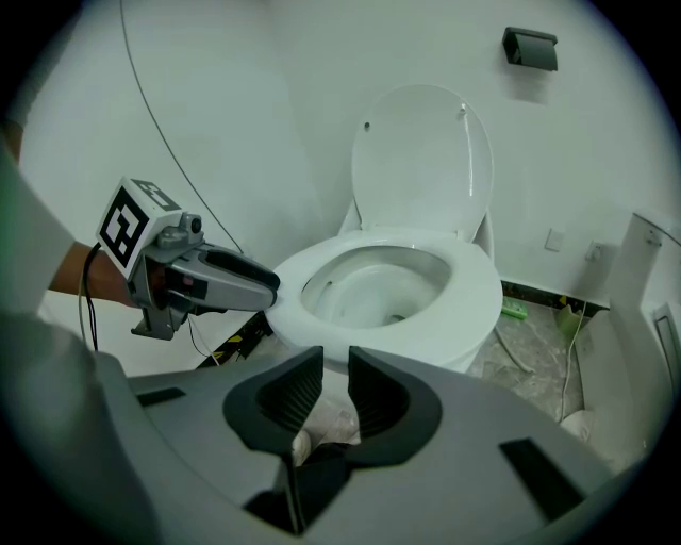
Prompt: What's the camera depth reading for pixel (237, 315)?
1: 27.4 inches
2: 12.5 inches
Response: 1

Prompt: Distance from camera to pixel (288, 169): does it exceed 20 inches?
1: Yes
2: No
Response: 1

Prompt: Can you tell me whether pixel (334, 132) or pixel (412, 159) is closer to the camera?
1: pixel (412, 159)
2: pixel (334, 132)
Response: 1

